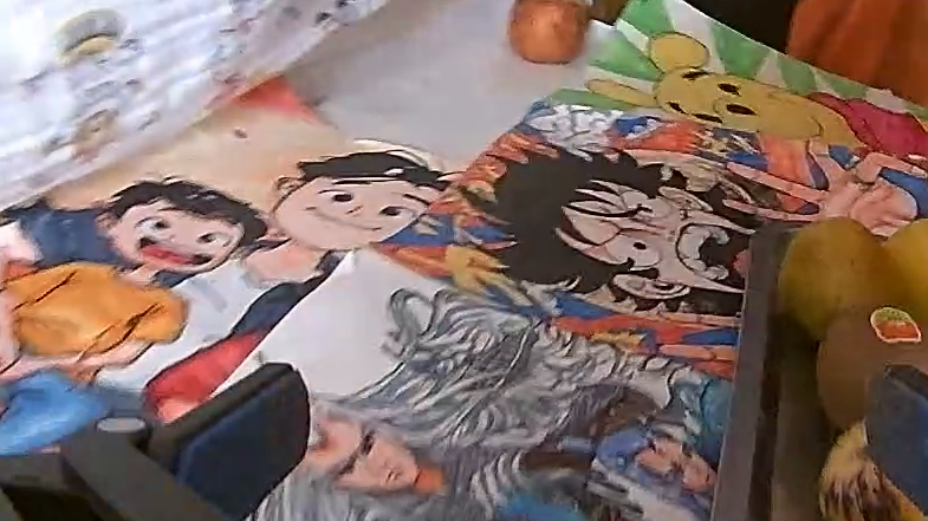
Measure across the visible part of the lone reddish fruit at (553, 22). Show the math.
Real span ≈ 6.6 cm
Opposite edges: (508, 11), (588, 31)
Span in pixels = √((588 - 508)² + (31 - 11)²) = 82 px
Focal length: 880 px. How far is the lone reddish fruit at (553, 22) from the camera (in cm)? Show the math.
Depth = focal length × real span / span in pixels = 880 × 6.6 / 82 = 70.8 cm
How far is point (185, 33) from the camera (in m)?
0.370
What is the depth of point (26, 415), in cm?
23.5
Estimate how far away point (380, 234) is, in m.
0.407
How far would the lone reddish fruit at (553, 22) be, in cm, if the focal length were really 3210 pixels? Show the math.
Depth = focal length × real span / span in pixels = 3210 × 6.6 / 82 = 258.4 cm
